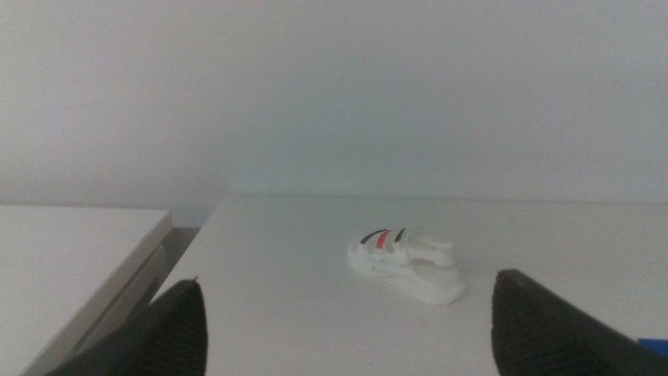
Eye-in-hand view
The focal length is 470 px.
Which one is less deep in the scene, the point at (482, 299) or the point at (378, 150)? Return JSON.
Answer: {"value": "point at (482, 299)"}
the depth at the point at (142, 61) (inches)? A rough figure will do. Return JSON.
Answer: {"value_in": 25}
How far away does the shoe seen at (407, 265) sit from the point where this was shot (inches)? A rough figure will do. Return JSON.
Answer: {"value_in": 19}
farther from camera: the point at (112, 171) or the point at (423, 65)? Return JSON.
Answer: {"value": "point at (112, 171)"}
